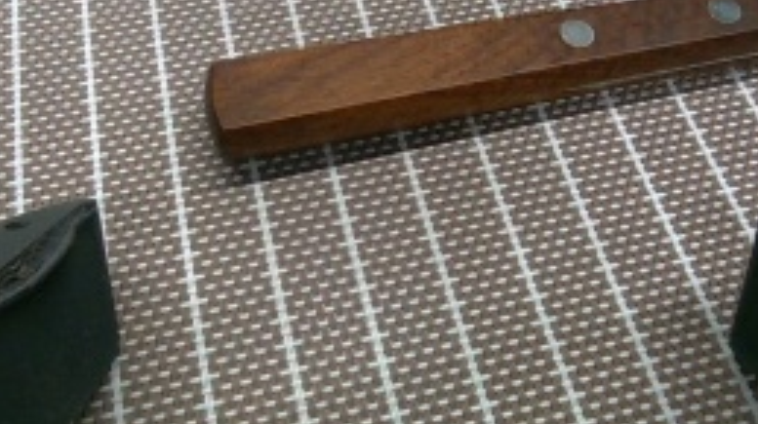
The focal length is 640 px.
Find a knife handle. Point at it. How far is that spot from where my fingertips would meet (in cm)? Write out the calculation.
Where the fingertips would meet: at (441, 270), depth ≈ 11.2 cm
Knife handle: at (311, 95), depth ≈ 9.9 cm
Ahead = object depth - fingertip depth = 9.9 - 11.2 = -1.3 cm
Right of the fingertips ≈ -2.1 cm
Down from the fingertips ≈ -2.8 cm
Straight-line distance = √(ahead² + right² + down²) = √((-1.3)² + (-2.1)² + (-2.8)²) = 3.7 cm
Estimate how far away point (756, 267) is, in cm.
8.1
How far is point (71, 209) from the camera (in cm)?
8.0
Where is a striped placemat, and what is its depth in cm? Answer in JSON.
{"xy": [428, 396], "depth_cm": 9.2}
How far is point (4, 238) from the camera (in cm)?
7.3
